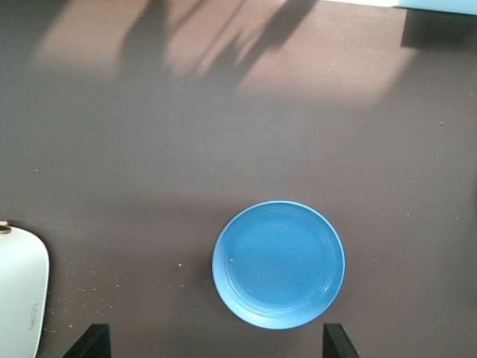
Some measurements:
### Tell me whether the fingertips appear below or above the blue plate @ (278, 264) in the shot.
Below

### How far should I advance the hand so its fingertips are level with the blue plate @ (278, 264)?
Roughly 15.3 in

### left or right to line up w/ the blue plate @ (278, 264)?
Right

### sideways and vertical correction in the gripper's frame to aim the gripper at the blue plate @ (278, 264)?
Right: 2.6 in / down: 3.2 in

